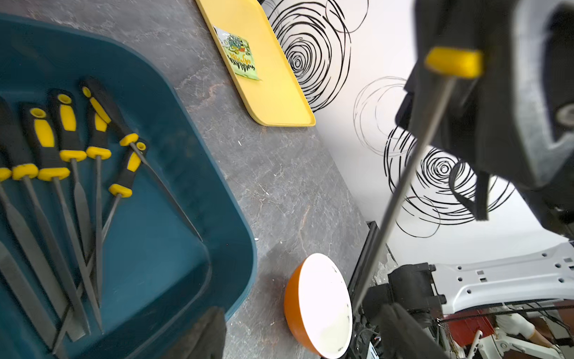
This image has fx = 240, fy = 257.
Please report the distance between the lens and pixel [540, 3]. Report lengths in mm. 48 mm
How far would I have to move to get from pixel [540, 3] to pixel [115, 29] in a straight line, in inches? 15.6 in
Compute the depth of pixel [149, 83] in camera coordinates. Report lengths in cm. 24.6 cm
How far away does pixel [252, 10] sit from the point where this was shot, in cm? 63.2 cm
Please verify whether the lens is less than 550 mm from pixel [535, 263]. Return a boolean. true
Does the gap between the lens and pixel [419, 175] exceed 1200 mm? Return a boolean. false
